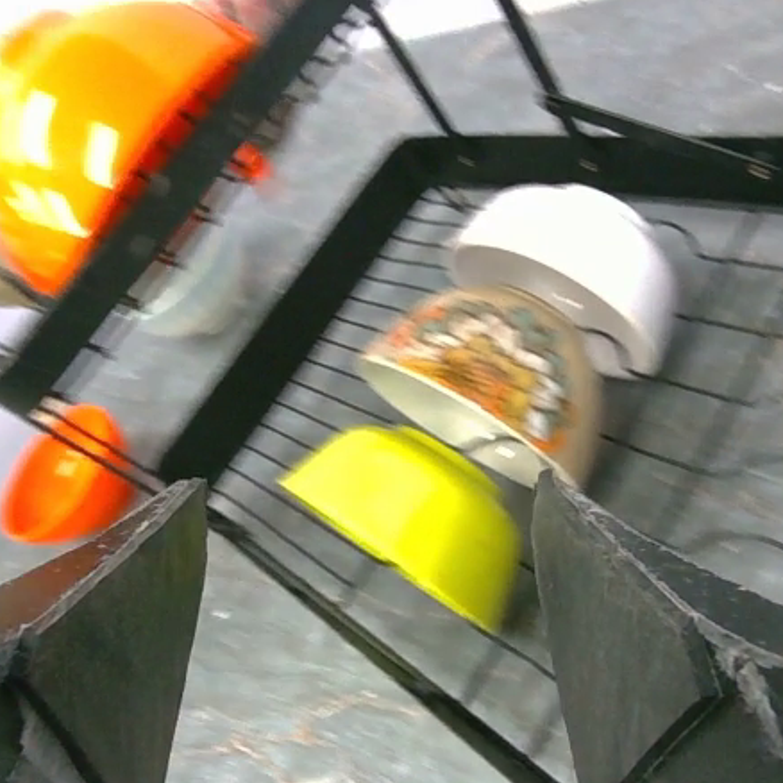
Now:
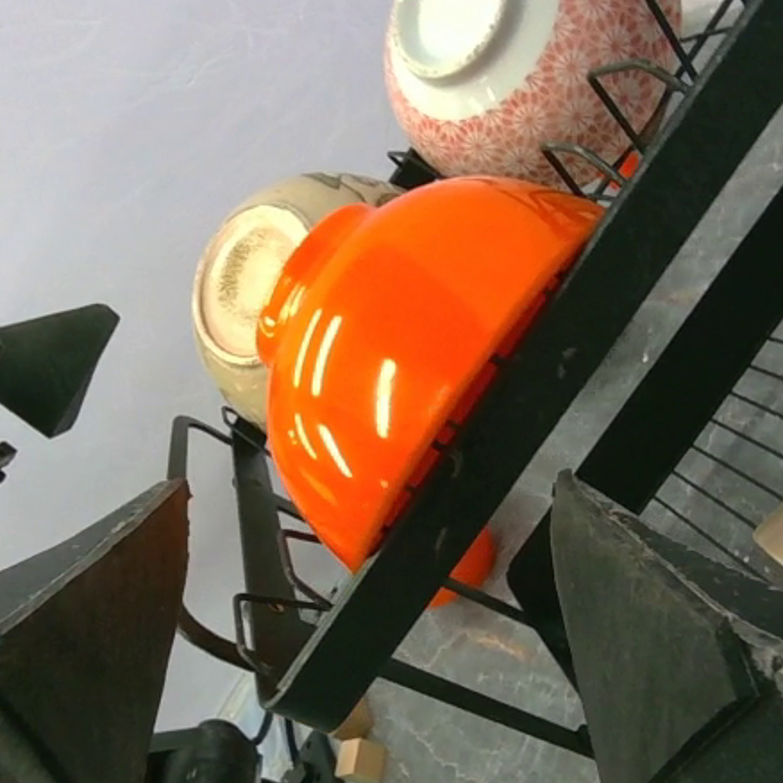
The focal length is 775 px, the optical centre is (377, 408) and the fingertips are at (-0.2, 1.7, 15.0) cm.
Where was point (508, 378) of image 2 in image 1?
[196, 131]
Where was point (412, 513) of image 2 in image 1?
[123, 221]
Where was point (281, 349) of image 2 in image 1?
out of view
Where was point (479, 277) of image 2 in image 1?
[169, 55]
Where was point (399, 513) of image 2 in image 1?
[112, 224]
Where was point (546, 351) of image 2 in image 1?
[223, 113]
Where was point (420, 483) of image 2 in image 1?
[131, 199]
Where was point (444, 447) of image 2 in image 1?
[148, 175]
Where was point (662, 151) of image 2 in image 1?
out of view
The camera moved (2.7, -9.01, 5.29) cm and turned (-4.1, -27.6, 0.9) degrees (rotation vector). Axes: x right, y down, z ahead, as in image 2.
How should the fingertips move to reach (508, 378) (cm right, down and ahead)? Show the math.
In image 1: (196, 131)
Lens distortion: small
Without the rotation = (196, 131) rotated by (4.1, 27.6, -0.9) degrees = (572, 64)
Parallax in y = 64 - 378 = -314 px
Pixels from centre = 64 - 408 = -344 px
Depth = (focal length * move down - pixels from centre * move ahead) / parallax = (775 * (-9.01) - (-344) * 5.29) / (-314) = (-6982.75 - (-1819.76)) / (-314) = -5162.99 / (-314) = 16.4 cm
Right of the camera = (x - centre x) * depth / focal length = (508 - 377) * 16.4 / 775 = 2.8 cm
Down from the camera = (y - centre y) * depth / focal length = (378 - 408) * 16.4 / 775 = -0.6 cm
From the fingertips = (right, down, depth) - fingertips = (2.8, -0.6, 16.4) - (-0.2, 1.7, 15.0) = (3.0, -2.3, 1.4) cm
Between the fingers? no
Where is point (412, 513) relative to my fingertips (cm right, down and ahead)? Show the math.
In image 1: (123, 221)
Lens distortion: small
Without the rotation = (123, 221) rotated by (4.1, 27.6, -0.9) degrees = (502, 170)
Parallax in y = 170 - 513 = -343 px
Pixels from centre = 170 - 408 = -238 px
Depth = (focal length * move down - pixels from centre * move ahead) / parallax = (775 * (-9.01) - (-238) * 5.29) / (-343) = (-6982.75 - (-1259.02)) / (-343) = -5723.73 / (-343) = 16.7 cm
Right of the camera = (x - centre x) * depth / focal length = (412 - 377) * 16.7 / 775 = 0.8 cm
Down from the camera = (y - centre y) * depth / focal length = (513 - 408) * 16.7 / 775 = 2.3 cm
From the fingertips = (right, down, depth) - fingertips = (0.8, 2.3, 16.7) - (-0.2, 1.7, 15.0) = (1.0, 0.6, 1.7) cm
Between the fingers? maybe
